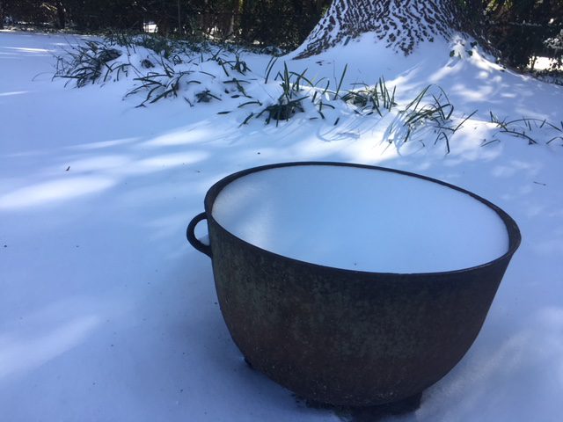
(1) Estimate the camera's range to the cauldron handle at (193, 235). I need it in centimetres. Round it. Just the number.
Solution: 128
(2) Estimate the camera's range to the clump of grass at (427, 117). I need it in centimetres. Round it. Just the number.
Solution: 256
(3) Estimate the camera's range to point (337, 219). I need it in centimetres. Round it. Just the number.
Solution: 160
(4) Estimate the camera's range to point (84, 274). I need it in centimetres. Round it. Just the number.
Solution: 156
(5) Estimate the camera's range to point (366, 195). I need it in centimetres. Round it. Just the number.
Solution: 156
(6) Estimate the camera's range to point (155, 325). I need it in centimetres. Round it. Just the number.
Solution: 143
